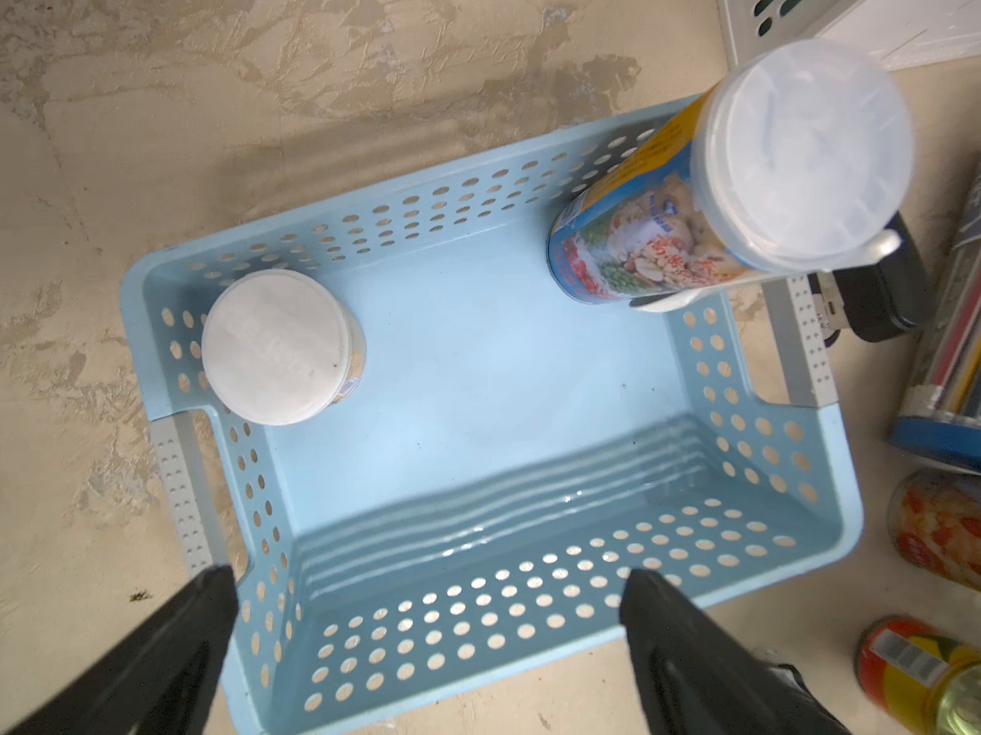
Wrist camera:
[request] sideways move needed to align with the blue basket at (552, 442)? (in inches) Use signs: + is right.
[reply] +2.9
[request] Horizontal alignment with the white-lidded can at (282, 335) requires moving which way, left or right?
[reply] left
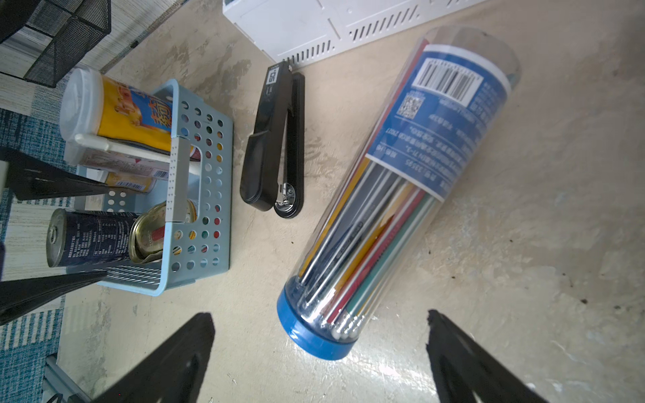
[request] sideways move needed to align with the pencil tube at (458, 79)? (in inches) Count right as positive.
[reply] +3.0
